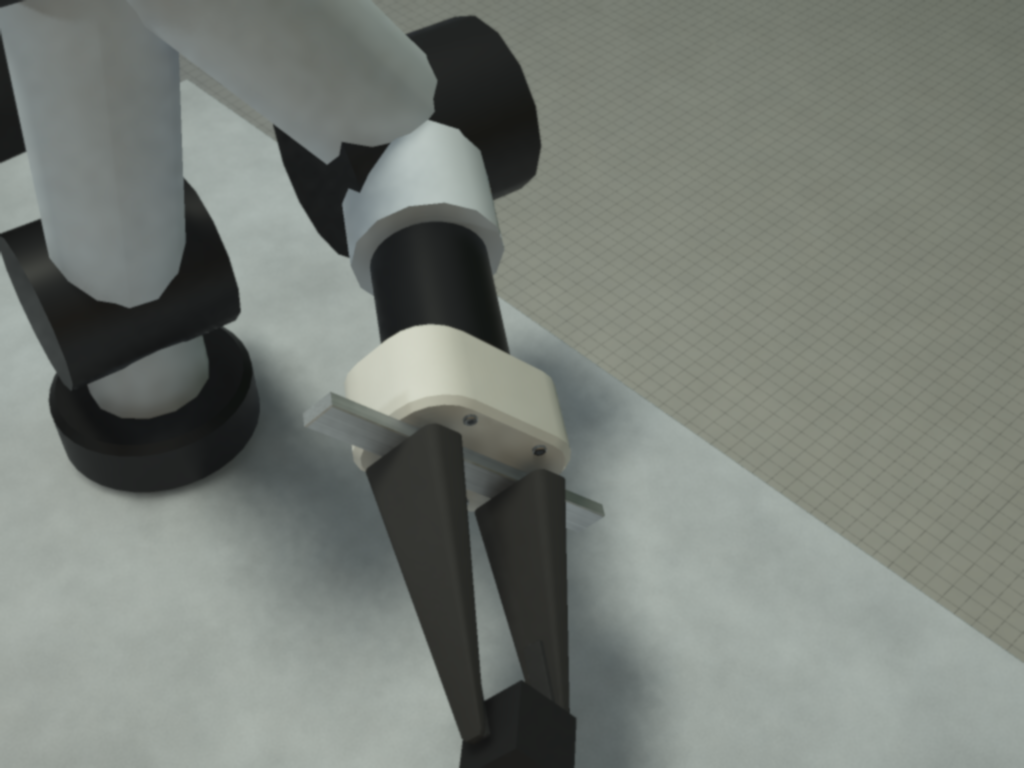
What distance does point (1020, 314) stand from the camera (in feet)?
5.526

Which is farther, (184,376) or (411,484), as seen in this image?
(184,376)

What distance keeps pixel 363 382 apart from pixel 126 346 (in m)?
0.197

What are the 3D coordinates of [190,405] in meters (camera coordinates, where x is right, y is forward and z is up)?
(-0.161, 0.640, -0.011)

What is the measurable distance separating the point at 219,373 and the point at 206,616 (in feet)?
0.425

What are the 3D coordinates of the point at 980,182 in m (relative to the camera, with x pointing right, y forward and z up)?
(0.692, 1.887, 0.297)

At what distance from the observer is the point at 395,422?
0.414 meters

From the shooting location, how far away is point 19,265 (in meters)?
0.563

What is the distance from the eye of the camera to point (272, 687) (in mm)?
566

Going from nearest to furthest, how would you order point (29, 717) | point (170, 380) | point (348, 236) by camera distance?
point (348, 236)
point (29, 717)
point (170, 380)

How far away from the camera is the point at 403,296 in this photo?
1.518 feet

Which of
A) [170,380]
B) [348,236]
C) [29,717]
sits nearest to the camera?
[348,236]

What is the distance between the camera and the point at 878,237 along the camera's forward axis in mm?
1798

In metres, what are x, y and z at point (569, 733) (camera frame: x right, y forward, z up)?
(0.017, 0.385, -0.105)

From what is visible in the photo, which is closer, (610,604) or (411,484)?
(411,484)

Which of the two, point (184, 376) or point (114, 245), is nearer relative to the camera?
point (114, 245)

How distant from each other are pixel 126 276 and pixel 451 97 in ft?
0.534

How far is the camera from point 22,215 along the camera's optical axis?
805 millimetres

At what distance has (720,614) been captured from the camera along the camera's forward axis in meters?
0.592

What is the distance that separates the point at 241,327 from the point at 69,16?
336 mm

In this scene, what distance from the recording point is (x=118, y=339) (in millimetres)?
578

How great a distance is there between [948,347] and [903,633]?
1.135m

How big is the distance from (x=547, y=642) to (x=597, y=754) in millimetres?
151
